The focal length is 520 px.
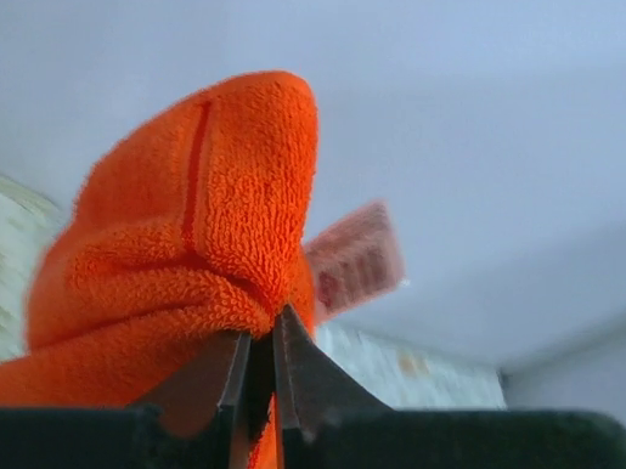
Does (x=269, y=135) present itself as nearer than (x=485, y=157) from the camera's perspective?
Yes

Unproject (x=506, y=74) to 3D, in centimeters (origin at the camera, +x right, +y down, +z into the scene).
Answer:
(19.6, -16.3, 55.1)

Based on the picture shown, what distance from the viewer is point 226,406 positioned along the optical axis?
0.07m

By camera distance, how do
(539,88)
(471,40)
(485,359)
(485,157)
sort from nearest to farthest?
(471,40) < (539,88) < (485,157) < (485,359)

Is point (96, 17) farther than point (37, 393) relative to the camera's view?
Yes

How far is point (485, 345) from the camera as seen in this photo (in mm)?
1045

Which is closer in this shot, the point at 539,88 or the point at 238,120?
the point at 238,120

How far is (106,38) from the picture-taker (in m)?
0.49

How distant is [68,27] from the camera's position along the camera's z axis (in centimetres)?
47.8

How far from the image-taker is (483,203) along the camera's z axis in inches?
27.94

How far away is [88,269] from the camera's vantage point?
12.2 centimetres

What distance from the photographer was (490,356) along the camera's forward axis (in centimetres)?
108.7

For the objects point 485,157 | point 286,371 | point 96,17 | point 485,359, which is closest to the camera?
point 286,371

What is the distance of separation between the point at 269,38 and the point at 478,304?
0.61m

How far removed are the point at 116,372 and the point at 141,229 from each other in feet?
0.11

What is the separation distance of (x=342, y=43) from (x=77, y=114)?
0.30 metres

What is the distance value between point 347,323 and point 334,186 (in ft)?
1.15

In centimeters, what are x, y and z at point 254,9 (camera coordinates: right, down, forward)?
(-5.4, -20.7, 47.8)

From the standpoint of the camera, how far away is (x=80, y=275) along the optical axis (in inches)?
4.79

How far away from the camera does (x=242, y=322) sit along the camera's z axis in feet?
0.37

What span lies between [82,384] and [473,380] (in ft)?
3.48

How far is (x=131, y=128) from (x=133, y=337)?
520 mm

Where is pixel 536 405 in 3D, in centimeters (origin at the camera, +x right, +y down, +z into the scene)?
(43.9, 33.8, 106.1)
